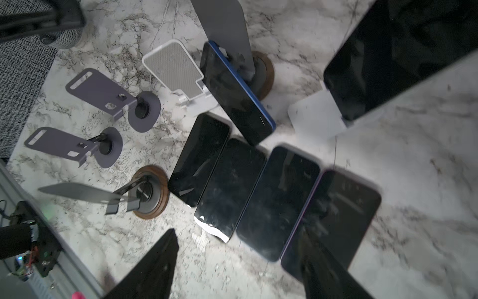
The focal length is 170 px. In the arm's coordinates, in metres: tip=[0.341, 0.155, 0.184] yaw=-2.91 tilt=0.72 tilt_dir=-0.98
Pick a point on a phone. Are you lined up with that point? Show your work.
Phone: pixel (224, 83)
Where the gripper would land if lowered vertically: (263, 202)
Offset right in the image ≈ -0.041 m
Offset up in the image ≈ 0.157 m
Image right, in the arm's axes = (cos(yaw), sin(yaw)) = (cos(-2.91), sin(-2.91)) = (-0.973, -0.230)
Image up, in the arm's axes = (-sin(yaw), cos(yaw)) = (0.230, -0.973)
Move = offset right * image right + offset up * image up = -0.041 * (-0.973, -0.230) + 0.157 * (0.230, -0.973) = (0.076, -0.143) m
Goal = tip + move = (0.341, 0.155) + (0.076, -0.143) = (0.417, 0.012) m
Distance to move = sqrt(0.076^2 + (-0.143)^2) = 0.162 m
Lined up (within 0.02 m)? 0.162 >= 0.02, so no
